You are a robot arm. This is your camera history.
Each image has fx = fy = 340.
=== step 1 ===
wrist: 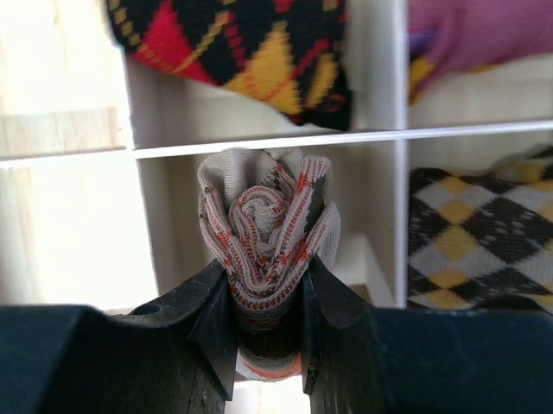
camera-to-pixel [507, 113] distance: 18.7cm.
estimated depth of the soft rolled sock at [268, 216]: 11.8cm.
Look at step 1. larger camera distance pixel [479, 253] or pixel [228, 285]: Pixel [479, 253].
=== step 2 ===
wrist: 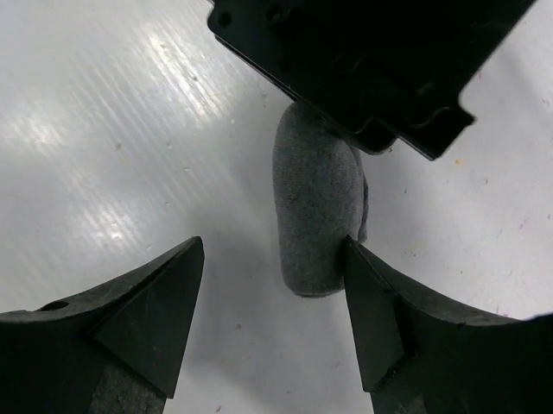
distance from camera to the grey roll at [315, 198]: 13.9cm.
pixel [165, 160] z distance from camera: 16.8cm.
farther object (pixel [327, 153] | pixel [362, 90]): Pixel [327, 153].
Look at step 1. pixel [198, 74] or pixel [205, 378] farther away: Pixel [198, 74].
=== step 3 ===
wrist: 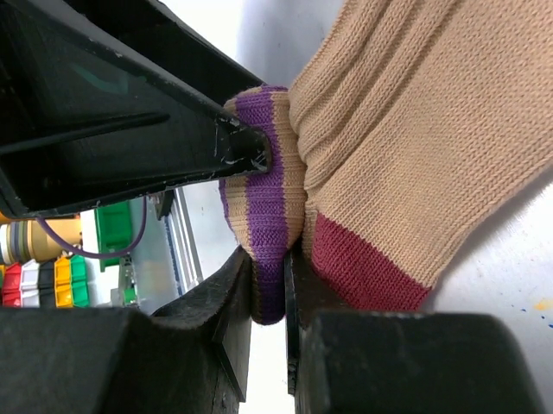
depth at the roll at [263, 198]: 11.8cm.
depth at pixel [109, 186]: 11.3cm.
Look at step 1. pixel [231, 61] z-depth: 12.0cm.
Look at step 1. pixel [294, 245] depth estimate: 11.5cm.
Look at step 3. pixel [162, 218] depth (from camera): 45.6cm.
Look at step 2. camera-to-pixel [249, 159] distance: 17.5cm.
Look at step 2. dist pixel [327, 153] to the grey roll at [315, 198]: 1.9cm.
